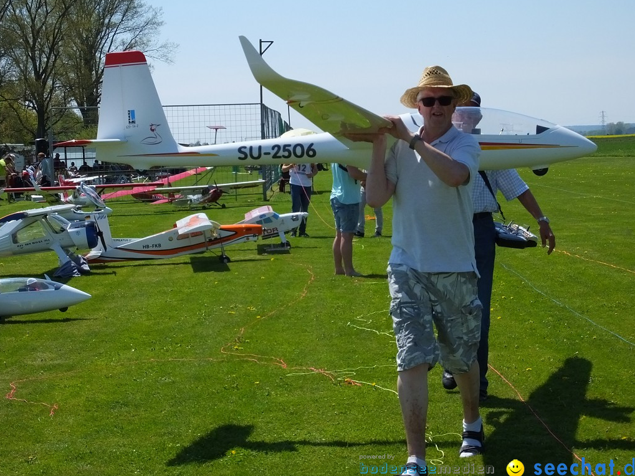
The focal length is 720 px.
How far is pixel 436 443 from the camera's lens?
421 cm

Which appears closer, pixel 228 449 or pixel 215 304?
pixel 228 449

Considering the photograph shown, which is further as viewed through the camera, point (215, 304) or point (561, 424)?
point (215, 304)

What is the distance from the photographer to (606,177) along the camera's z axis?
2844 cm

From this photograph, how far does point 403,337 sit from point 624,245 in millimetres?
9220

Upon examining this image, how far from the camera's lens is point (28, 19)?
153 ft

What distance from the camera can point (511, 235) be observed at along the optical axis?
204 inches

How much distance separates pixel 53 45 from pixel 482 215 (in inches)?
1886

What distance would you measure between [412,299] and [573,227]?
1160 centimetres

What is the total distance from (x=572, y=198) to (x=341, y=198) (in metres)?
13.0

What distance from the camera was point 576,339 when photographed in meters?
6.25

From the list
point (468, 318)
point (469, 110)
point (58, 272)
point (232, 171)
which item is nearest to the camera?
point (468, 318)

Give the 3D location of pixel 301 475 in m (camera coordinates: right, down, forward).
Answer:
(-0.09, 1.30, 3.92)

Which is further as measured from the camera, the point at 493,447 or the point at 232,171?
the point at 232,171

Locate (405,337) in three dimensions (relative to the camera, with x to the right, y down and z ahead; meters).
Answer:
(0.47, 0.53, 3.78)

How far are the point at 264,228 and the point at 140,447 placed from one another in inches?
353

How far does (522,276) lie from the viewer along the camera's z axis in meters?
9.30

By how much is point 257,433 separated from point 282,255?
8.07m

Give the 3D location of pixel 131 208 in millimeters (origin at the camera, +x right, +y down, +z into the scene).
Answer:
(-6228, -993, 23969)

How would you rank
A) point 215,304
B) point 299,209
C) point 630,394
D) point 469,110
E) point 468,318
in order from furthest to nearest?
point 299,209 > point 215,304 > point 469,110 > point 630,394 > point 468,318

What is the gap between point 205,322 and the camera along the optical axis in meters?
7.58

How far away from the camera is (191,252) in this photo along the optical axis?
12.4m

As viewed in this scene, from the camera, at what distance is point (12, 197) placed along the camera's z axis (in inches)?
1058
